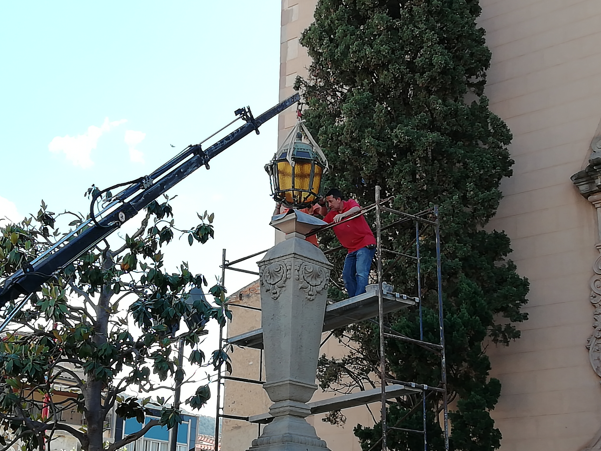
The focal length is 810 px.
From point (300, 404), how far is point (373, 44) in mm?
6278

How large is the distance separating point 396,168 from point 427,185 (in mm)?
454

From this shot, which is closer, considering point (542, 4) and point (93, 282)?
point (93, 282)

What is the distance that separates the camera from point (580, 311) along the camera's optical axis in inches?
387

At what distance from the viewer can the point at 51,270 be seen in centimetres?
793

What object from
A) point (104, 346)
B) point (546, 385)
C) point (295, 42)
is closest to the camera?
point (104, 346)

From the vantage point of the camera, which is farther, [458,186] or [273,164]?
[458,186]

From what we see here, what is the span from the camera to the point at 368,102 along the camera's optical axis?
10.7 meters

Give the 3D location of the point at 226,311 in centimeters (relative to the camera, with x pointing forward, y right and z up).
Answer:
(862, -78, -91)

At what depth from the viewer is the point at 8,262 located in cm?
850

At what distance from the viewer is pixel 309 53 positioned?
1175 cm

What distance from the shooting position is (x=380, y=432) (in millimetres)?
9425

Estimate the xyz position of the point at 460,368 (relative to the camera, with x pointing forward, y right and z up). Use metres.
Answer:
(9.58, 1.89, -1.69)

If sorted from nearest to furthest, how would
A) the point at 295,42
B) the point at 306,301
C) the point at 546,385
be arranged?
the point at 306,301 < the point at 546,385 < the point at 295,42

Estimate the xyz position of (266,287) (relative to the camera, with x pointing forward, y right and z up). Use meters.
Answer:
(6.16, -0.26, -0.47)

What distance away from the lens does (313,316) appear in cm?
600

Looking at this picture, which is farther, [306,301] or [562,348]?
[562,348]

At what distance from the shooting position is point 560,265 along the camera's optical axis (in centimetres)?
1018

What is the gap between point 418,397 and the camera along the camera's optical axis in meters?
9.68

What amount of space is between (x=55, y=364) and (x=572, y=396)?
5.87 meters

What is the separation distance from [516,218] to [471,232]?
2.71ft

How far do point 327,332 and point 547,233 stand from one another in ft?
11.2

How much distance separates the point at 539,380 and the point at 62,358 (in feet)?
18.4
